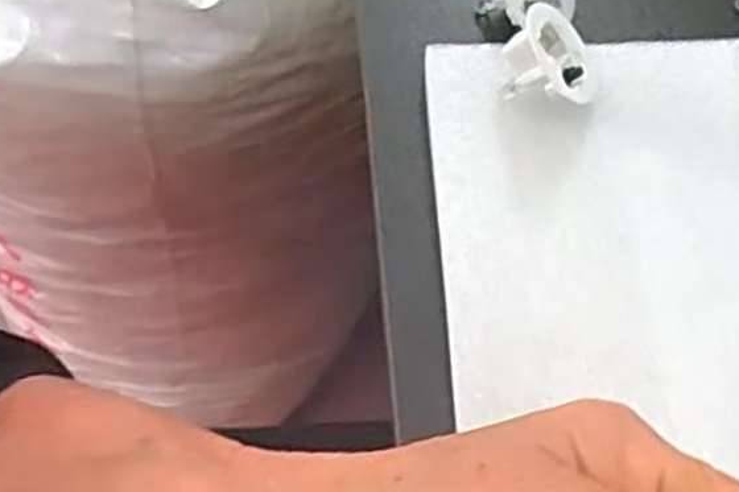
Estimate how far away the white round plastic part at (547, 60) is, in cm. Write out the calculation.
Edge pixels: (547, 3), (547, 94)
Actual size ~ 2.8 cm
Size in the image = 94 - 3 = 91 px
Focal length ~ 960 px
Distance = focal length * actual size / size in the image = 960 * 2.8 / 91 = 29.5 cm
